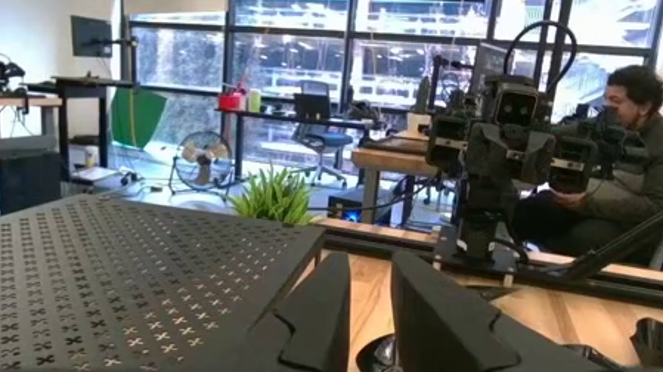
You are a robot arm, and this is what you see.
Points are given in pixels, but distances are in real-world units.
direct distance the spot at pixel (612, 52)–the spot at pixel (377, 37) ... 2.11 meters
closer to viewer the spot at pixel (377, 37) vs the spot at pixel (486, 189) ... the spot at pixel (486, 189)
depth reading for the spot at pixel (612, 52) ... 4.24 meters
closest between the spot at pixel (151, 207) and the spot at pixel (220, 67) ... the spot at pixel (151, 207)
the spot at pixel (272, 157) distance to camera ... 4.92 meters
estimated depth of the spot at pixel (352, 64) ... 4.82 meters
the spot at pixel (486, 189)–the spot at pixel (352, 64) distance ... 4.29 meters
